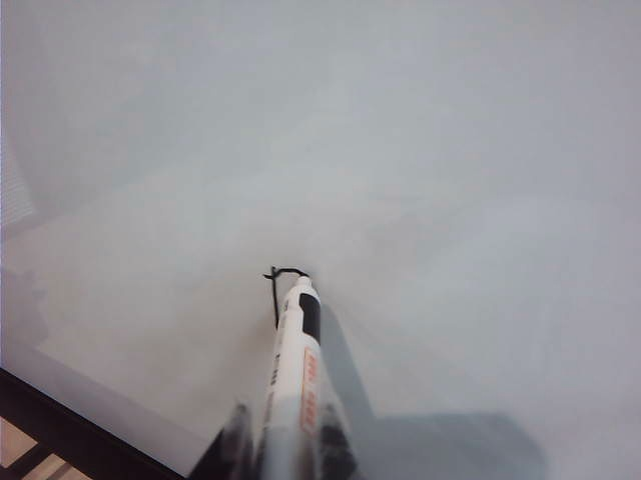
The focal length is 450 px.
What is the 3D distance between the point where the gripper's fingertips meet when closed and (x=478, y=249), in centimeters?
9.1

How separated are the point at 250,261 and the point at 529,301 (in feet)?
0.400

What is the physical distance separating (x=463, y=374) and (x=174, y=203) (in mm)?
155

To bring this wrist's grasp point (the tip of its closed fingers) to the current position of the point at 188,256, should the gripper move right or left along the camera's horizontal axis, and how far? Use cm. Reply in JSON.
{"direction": "left", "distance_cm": 6.3}

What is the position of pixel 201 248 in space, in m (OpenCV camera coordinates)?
(-0.063, 0.005, 0.231)

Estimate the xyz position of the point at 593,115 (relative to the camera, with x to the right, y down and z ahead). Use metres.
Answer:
(0.071, -0.033, 0.122)

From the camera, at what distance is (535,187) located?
0.448ft

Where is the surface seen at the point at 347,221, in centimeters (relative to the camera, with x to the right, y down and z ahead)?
(0.8, -0.7, 17.7)

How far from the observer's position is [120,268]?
279 mm

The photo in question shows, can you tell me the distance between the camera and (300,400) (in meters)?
0.111

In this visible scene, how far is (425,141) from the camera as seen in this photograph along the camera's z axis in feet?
0.486

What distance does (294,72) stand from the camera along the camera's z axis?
0.162 metres

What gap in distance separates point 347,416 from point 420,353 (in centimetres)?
6.7

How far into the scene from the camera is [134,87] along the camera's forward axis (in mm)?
207

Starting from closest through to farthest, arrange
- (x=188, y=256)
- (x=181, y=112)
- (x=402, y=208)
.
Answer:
(x=402, y=208) < (x=181, y=112) < (x=188, y=256)

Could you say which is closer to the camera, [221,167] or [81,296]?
[221,167]

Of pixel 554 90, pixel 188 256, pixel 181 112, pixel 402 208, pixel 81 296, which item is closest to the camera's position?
pixel 554 90

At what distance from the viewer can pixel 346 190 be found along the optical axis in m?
0.171

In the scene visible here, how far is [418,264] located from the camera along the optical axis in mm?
169

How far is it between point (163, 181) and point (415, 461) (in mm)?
182

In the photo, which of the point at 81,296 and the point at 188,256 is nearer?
the point at 188,256

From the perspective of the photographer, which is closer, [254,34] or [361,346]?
[254,34]

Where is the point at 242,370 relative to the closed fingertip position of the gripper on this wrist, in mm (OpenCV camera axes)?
(-39, 38, 165)

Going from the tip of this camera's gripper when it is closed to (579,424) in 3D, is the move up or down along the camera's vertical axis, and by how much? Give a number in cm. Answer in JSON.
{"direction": "down", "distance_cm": 3.0}

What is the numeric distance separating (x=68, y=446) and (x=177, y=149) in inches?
13.85

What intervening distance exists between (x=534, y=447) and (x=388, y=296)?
0.082 metres

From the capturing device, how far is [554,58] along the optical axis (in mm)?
122
